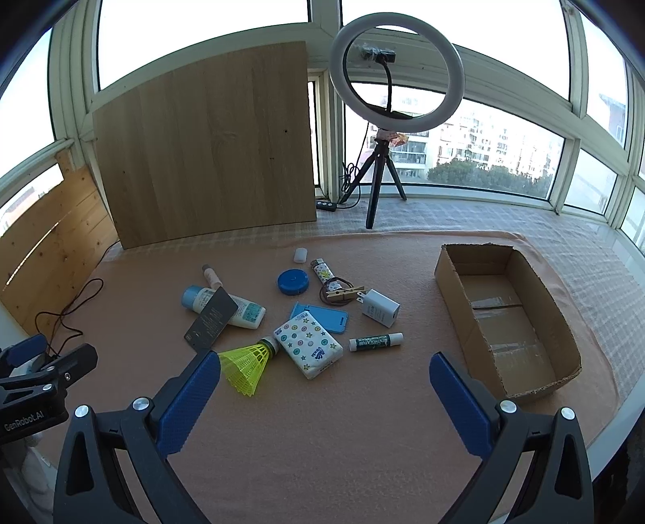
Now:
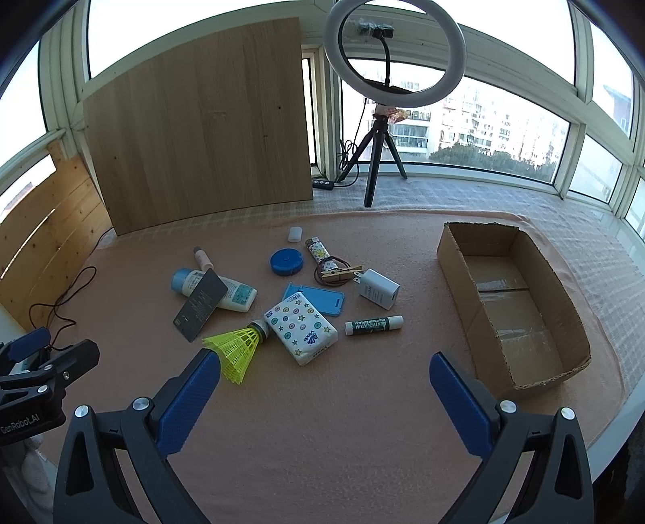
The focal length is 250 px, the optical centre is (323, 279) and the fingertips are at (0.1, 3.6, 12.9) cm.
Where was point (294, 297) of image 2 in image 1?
[302, 316]
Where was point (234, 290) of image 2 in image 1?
[244, 308]
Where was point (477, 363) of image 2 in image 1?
[473, 375]
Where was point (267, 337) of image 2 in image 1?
[277, 352]
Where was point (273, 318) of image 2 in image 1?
[282, 335]
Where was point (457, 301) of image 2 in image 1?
[454, 319]
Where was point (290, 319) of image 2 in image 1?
[298, 336]
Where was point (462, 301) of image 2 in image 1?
[458, 319]
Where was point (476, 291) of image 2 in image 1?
[471, 309]
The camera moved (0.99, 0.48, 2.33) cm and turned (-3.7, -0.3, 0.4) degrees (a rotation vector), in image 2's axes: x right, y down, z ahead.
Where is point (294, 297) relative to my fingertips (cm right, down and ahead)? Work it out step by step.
In image 1: (302, 316)
Lens distortion: small
Corrected for the turn = (302, 316) rotated by (3.7, 0.3, -0.4) degrees = (304, 300)
Disparity in x = 304 - 294 = 10 px
Pixels from centre = 304 - 323 = -19 px
Depth = (focal length * move right - pixels from centre * move ahead) / disparity = (250 * 0.99 - (-19) * 2.33) / 10 = (247.5 - (-44.27)) / 10 = 291.77 / 10 = 29.2 cm
Right of the camera = (x - centre x) * depth / focal length = (294 - 323) * 29.2 / 250 = -3.4 cm
Down from the camera = (y - centre y) * depth / focal length = (297 - 279) * 29.2 / 250 = 2.1 cm
Offset = (right, down, depth) - fingertips = (-3.4, 2.1, 29.2) - (0.1, 3.6, 12.9) = (-3.5, -1.5, 16.3) cm
Would closing now pinch that exact spot? no
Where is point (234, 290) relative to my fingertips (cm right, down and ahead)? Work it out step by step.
In image 1: (244, 308)
Lens distortion: too large to triangulate
Depth: about 32.6 cm
Right of the camera: about -12.3 cm
Down from the camera: about 1.5 cm
Offset = (right, down, depth) - fingertips = (-12.3, 1.5, 32.6) - (0.1, 3.6, 12.9) = (-12.4, -2.1, 19.7) cm
Would closing now pinch that exact spot? no
